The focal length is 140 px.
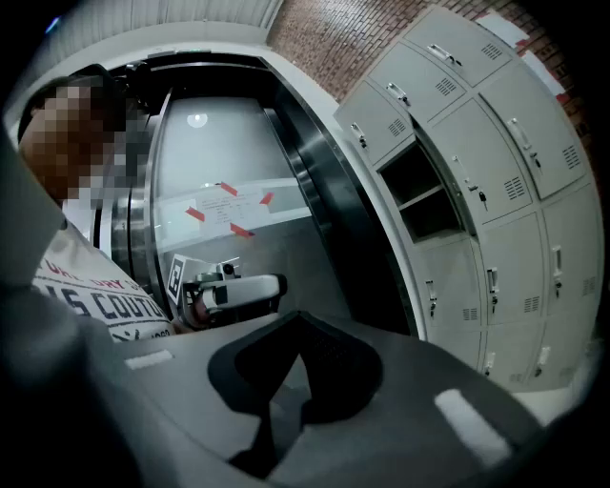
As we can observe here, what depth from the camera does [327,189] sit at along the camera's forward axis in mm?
728

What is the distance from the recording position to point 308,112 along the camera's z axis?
0.669 meters

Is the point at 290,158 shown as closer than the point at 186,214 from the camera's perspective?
No

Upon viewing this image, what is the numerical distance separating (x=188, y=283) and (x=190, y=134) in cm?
90.3

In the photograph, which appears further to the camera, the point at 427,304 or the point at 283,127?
the point at 283,127

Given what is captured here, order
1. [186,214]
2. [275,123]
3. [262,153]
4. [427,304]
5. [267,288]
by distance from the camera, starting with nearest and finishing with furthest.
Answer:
[267,288], [186,214], [427,304], [262,153], [275,123]

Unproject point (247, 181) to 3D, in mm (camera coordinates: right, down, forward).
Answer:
(-276, -288, 632)

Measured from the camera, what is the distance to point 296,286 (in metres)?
0.590

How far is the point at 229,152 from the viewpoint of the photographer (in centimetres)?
63.3

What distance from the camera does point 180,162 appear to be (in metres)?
0.503

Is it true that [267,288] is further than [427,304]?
No

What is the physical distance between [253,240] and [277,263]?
13.8 cm

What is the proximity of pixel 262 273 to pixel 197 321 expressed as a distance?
388mm

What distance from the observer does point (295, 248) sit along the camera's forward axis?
2.101 feet

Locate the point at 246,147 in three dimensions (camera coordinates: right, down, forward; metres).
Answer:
(-0.330, -0.531, 0.692)

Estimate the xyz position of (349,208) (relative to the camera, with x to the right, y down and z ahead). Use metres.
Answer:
(0.207, -0.157, 0.649)

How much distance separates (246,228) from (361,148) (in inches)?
28.25

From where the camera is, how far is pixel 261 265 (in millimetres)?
551

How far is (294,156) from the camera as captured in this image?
0.800 meters

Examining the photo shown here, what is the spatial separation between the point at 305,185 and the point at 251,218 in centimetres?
36.0

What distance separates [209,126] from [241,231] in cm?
72.3

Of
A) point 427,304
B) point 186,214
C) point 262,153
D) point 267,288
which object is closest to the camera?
point 267,288

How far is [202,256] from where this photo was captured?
1.508 ft
